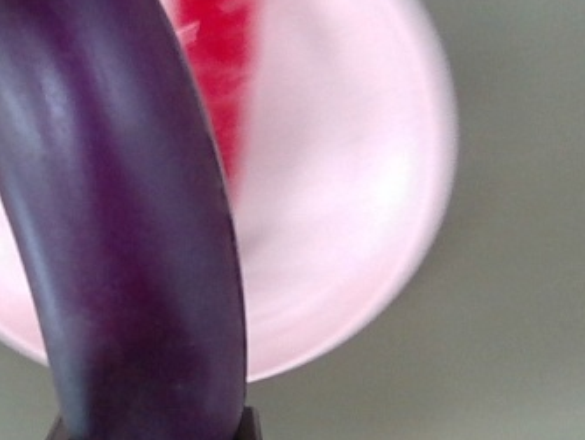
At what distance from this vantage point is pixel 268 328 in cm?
28.5

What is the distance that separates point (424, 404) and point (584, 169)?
0.127 meters

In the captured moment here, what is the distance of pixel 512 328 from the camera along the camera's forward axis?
313 mm

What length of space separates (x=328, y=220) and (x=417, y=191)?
0.121 ft

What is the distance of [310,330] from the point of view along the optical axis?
0.920ft

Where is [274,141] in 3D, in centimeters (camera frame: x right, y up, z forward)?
(-0.7, 3.0, 25.6)

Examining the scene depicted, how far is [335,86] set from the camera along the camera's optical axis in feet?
0.806

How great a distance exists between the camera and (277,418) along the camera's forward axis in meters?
0.326

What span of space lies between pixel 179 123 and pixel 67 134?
0.018m

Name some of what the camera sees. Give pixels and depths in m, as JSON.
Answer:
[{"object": "pink plate", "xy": [352, 163], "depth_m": 0.259}, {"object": "purple eggplant", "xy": [91, 163], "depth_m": 0.098}, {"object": "red chili", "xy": [221, 58], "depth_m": 0.218}]

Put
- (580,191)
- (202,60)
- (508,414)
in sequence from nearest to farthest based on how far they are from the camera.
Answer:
(202,60), (580,191), (508,414)

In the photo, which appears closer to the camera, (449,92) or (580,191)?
(449,92)

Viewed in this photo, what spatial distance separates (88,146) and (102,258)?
18 millimetres

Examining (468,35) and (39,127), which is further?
(468,35)

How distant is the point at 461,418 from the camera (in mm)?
335

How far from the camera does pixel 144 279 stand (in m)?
0.108

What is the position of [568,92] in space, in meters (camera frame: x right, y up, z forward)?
(0.101, 0.048, 0.263)

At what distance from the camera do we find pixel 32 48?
0.091 m
